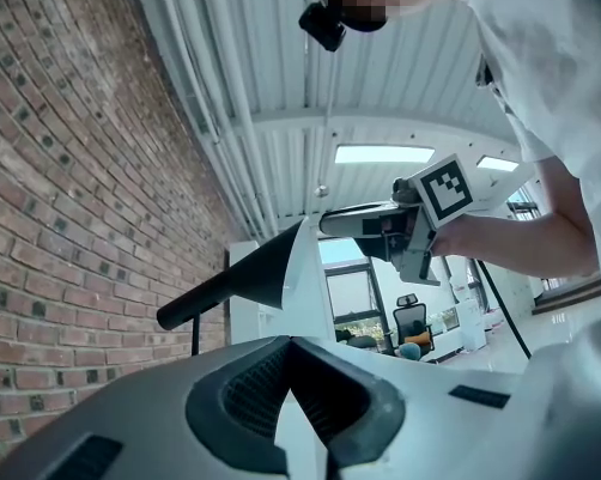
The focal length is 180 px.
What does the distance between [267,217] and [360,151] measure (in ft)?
4.79

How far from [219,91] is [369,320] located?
3.49 metres

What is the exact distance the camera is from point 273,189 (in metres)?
2.58

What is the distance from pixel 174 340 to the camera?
703 mm

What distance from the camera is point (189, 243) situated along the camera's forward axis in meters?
1.03

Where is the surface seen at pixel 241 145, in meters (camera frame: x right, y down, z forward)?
(-0.611, -1.005, 1.735)

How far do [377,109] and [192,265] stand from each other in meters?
2.18

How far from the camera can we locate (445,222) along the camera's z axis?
17.0 centimetres

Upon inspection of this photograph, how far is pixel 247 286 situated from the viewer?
24.4cm

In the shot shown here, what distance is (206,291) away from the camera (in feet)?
0.85

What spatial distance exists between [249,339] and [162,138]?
1.51m

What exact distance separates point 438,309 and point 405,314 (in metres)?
1.14

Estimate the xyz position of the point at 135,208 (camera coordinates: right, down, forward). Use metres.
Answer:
(-0.689, -0.140, 0.590)

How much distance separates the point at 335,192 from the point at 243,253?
1.87m

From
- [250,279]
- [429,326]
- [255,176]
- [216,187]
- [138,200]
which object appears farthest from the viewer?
[429,326]

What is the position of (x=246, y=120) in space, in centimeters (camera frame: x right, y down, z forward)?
(-40.0, -91.7, 120.5)

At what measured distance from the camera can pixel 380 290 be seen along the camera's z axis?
303.6cm

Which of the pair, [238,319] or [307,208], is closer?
[238,319]

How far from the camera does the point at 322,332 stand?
2.52 metres

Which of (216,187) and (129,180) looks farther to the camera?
(216,187)

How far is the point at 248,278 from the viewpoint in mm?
243

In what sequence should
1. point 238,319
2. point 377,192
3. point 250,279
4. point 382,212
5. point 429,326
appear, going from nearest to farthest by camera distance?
point 382,212 < point 250,279 < point 238,319 < point 429,326 < point 377,192

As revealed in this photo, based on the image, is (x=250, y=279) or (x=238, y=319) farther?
(x=238, y=319)
